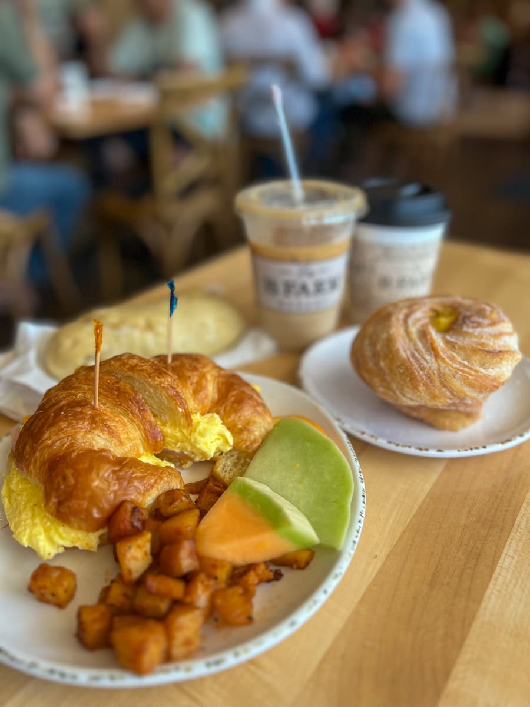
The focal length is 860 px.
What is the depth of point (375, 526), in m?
0.52
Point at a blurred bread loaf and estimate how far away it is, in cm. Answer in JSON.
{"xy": [146, 331], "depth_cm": 63.9}
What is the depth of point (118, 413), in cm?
50.6
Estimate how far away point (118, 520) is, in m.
0.46
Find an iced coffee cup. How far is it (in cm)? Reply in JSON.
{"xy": [300, 254], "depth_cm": 64.1}
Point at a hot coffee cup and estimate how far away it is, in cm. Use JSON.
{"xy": [396, 245], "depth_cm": 66.8}
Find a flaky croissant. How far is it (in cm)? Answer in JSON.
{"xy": [128, 432], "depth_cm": 50.1}
